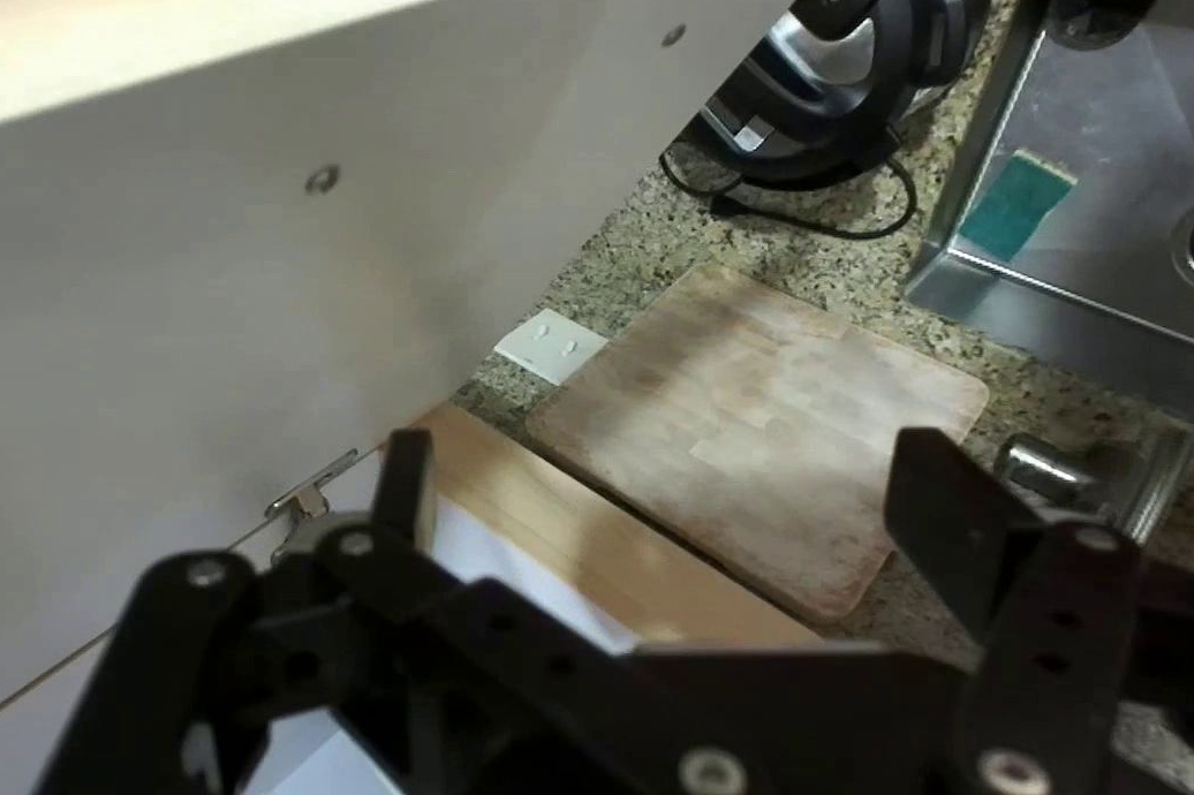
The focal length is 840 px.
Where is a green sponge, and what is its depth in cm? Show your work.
Location: (1017, 206)
Opposite edges: (986, 186), (1037, 225)
Size in the image = √((1037 − 986)² + (225 − 186)²) = 64 px
Real size ≈ 7.2 cm
Depth = focal length × real size / size in the image = 840 × 7.2 / 64 = 94.5 cm
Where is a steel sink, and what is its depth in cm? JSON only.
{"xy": [1115, 116], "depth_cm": 87.5}
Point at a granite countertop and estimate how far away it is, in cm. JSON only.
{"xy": [878, 282], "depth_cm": 97.8}
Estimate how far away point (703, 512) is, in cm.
83.8
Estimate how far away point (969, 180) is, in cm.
96.1
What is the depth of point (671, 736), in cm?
7.3
